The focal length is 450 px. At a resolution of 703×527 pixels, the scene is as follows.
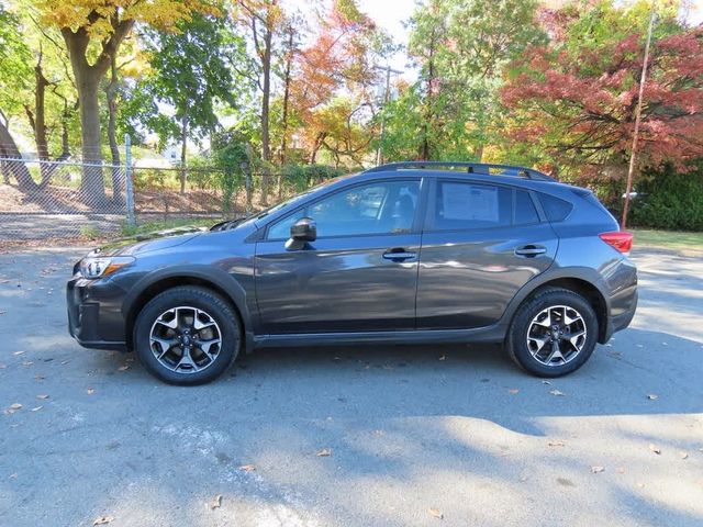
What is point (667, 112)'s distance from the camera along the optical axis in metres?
14.7

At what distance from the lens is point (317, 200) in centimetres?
355

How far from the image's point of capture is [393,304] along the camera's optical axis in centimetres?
356

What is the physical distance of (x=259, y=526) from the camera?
82.4 inches

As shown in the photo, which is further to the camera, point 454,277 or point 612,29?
point 612,29

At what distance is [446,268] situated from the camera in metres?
3.56

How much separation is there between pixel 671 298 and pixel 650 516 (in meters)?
5.39

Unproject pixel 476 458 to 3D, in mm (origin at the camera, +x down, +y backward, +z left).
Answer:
(1145, -2654, -732)

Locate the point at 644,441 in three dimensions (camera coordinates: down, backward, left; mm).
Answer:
(1143, -2895, -1874)

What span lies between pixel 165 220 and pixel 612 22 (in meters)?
16.6

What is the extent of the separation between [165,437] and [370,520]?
1397mm

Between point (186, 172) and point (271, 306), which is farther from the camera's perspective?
point (186, 172)

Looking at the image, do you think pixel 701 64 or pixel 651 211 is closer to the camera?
pixel 701 64

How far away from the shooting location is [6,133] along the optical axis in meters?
15.7

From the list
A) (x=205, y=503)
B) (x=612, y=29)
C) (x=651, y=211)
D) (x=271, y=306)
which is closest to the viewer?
(x=205, y=503)

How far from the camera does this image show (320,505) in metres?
2.24

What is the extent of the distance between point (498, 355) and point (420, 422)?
1.54 meters

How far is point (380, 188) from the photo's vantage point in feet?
11.9

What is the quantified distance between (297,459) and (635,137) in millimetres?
14828

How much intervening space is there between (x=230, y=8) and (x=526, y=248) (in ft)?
64.5

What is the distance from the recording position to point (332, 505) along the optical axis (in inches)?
88.3

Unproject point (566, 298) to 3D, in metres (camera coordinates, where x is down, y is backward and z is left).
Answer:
(0.28, -3.71, -1.76)

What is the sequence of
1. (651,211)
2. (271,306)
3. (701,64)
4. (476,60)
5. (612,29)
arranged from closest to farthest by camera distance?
(271,306) < (701,64) < (612,29) < (651,211) < (476,60)
